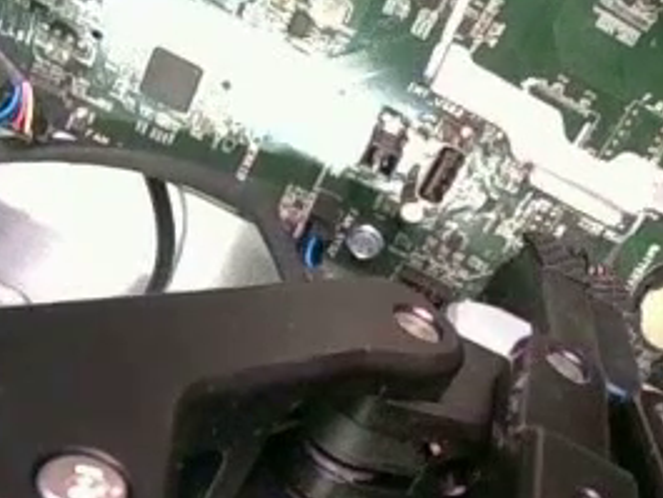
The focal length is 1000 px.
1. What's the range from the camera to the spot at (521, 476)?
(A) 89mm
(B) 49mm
A
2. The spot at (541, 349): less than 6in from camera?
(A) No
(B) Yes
B
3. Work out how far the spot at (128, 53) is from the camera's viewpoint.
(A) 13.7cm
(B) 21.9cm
B
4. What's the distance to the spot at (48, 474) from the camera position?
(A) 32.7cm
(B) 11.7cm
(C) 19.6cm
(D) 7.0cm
D
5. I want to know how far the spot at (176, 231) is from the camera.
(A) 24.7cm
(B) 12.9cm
A
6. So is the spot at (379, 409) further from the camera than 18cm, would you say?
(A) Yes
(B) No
B
